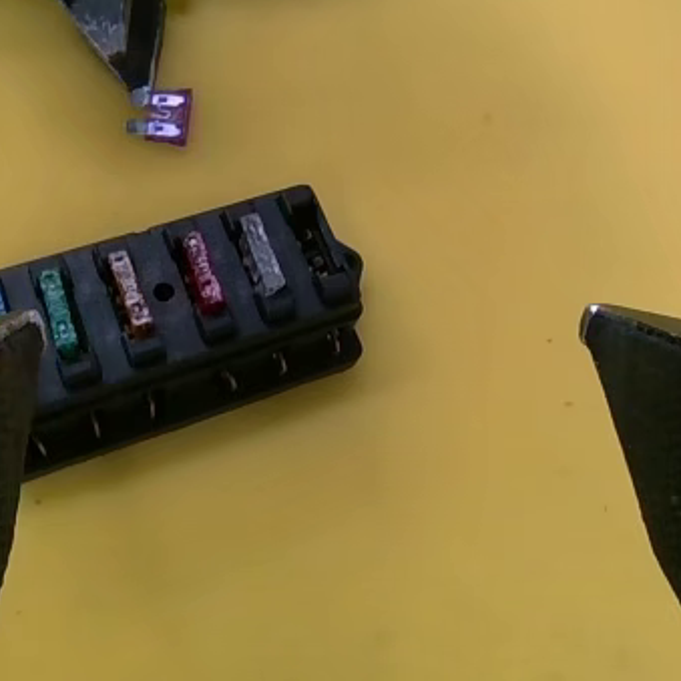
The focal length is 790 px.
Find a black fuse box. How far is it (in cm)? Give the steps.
Pixel: (232, 306)
Edge pixels: (140, 233), (202, 416)
Span in the image = √((202 − 140)² + (416 − 233)²) = 193 px
Actual span ≈ 4.8 cm
Distance = focal length × actual span / span in the image = 790 × 4.8 / 193 = 19.6 cm
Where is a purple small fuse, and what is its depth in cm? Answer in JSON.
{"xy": [169, 109], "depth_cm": 22.7}
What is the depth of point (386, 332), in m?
0.21
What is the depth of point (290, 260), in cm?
19.6
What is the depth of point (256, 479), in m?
0.19
